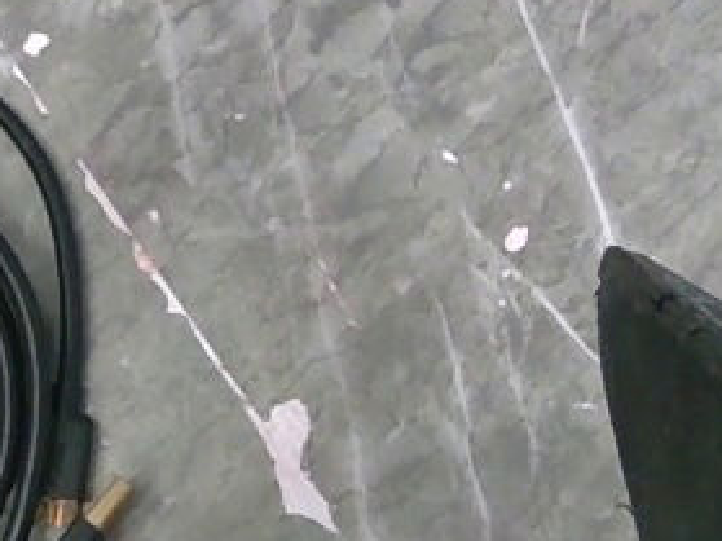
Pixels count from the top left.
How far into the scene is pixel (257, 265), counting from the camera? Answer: I'd say 293 millimeters.
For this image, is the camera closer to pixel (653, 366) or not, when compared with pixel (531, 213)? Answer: Yes.
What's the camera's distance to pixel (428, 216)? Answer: It's roughly 303 millimeters from the lens.
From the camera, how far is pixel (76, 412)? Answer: Roughly 275 millimeters from the viewpoint.
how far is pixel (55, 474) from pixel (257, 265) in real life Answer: Around 72 millimeters, point to point.
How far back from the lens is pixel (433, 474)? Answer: The depth is 284 millimeters.
